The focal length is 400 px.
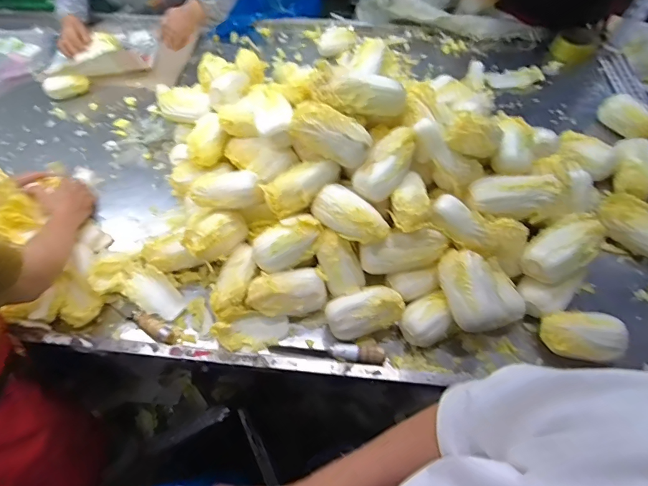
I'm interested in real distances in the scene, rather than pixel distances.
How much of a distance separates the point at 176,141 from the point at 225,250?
0.42 metres

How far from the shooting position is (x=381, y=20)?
4.311 ft

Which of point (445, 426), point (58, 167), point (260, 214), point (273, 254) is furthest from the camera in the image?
point (58, 167)

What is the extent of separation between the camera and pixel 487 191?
0.73 meters

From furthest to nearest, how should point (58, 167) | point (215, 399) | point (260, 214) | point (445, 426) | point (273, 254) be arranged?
point (215, 399), point (58, 167), point (260, 214), point (273, 254), point (445, 426)

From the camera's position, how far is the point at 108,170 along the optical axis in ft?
2.99

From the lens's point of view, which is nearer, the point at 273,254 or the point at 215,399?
the point at 273,254

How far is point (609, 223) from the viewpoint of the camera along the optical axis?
85.3 centimetres

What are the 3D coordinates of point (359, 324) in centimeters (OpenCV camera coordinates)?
(5.7, 13.9, 68.2)

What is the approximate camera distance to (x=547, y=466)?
26.6 centimetres

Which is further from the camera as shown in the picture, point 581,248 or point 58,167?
point 58,167

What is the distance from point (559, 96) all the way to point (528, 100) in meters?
0.08

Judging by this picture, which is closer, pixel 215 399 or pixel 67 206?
pixel 67 206

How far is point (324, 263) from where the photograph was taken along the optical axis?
720mm

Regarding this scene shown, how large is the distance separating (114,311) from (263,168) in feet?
1.30

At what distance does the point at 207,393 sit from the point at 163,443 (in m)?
0.43

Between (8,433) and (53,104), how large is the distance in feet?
2.77

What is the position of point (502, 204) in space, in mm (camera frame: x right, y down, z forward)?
(308, -68, 725)

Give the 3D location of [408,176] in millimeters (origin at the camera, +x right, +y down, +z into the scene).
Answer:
(150, -120, 737)

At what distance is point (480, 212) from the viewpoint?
2.422 feet

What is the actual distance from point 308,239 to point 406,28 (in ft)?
3.05

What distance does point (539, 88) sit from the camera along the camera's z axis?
1.14 m

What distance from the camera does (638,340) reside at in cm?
75.8
